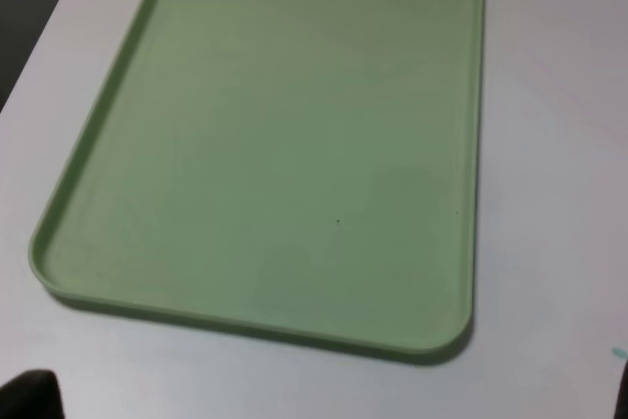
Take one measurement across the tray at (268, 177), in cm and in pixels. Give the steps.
Real size ≈ 27.1 cm
Opposite edges: (71, 157), (475, 171)
Size in the image = √((475 - 71)² + (171 - 157)²) = 404 px
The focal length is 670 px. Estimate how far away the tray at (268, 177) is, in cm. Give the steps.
Distance = focal length × real size / size in the image = 670 × 27.1 / 404 = 44.9 cm
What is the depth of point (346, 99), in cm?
49.2
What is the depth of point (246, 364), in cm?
37.7
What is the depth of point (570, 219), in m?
0.443
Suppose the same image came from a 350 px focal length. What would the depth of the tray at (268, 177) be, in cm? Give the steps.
Distance = focal length × real size / size in the image = 350 × 27.1 / 404 = 23.5 cm
